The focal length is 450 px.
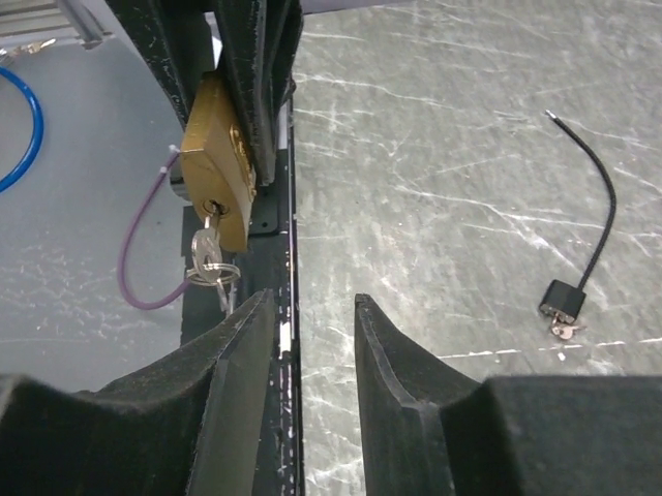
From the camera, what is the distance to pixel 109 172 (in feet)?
1.876

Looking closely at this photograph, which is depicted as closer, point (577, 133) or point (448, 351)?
point (448, 351)

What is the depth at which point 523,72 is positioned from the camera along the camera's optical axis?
57.1 cm

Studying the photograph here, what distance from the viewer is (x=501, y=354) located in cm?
44.0

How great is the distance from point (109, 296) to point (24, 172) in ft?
0.768

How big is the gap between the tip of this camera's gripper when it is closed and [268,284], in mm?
349

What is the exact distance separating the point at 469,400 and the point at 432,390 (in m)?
0.036

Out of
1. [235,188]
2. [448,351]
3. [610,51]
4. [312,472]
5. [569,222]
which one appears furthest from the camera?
[610,51]

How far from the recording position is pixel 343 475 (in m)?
0.412

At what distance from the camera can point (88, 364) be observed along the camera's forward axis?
475 millimetres

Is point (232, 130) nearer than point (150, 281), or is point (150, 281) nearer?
point (232, 130)

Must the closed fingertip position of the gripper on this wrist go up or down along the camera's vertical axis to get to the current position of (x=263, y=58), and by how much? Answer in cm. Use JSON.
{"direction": "up", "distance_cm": 9.2}

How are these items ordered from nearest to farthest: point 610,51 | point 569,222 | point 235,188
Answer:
point 235,188 < point 569,222 < point 610,51

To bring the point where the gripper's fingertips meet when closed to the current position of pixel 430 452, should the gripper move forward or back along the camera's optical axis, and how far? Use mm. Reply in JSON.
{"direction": "back", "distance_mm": 99}

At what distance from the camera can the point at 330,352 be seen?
1.500ft

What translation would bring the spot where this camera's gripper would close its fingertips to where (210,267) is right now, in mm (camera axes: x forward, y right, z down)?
(12, -37, -11)

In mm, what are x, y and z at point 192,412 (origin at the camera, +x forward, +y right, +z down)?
(64, -20, 24)

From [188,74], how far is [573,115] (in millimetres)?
515

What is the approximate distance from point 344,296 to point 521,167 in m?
0.254

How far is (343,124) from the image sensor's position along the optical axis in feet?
1.863

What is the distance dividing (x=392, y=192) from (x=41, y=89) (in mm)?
534

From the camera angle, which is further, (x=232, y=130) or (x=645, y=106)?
(x=645, y=106)

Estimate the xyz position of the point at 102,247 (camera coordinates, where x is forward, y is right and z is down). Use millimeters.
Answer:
(529, -271, -1)

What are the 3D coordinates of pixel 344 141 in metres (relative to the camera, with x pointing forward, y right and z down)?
(0.558, 0.017, -0.133)

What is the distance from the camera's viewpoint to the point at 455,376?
80 millimetres

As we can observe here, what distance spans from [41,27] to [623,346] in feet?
2.980

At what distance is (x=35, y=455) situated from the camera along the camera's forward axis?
0.035 m
